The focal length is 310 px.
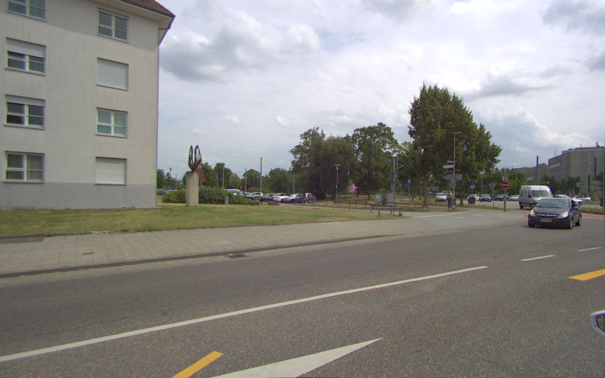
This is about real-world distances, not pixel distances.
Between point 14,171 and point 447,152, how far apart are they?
3329 centimetres

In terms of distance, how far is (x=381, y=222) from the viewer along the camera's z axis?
15.6m

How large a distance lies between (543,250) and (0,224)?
1701 centimetres

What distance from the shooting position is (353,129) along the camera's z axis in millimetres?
56507

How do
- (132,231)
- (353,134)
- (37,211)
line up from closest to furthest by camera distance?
(132,231) → (37,211) → (353,134)

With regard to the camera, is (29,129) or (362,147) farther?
(362,147)

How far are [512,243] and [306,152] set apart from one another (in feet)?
174

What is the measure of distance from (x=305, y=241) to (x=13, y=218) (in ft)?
37.4

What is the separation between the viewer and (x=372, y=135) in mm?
58801

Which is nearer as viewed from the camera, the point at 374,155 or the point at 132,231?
the point at 132,231

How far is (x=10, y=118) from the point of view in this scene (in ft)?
58.3

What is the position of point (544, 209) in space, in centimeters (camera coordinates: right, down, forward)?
(1204, 91, 1557)

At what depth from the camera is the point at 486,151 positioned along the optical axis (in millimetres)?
38439

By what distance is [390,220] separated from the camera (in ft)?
53.3

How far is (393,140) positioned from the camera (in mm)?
58094

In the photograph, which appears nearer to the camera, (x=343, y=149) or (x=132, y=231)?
(x=132, y=231)

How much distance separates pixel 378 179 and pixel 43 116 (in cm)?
4068

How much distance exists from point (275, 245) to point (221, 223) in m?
4.26

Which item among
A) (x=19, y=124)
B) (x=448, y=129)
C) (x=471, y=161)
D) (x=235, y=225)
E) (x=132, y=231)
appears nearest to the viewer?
(x=132, y=231)

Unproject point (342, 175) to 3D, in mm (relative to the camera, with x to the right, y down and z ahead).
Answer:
(6140, -2517, 50884)

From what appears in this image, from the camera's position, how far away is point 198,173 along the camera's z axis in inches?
904

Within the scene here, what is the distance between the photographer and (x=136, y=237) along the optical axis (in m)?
9.36

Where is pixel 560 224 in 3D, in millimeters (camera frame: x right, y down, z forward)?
(13261, 1639, 16105)
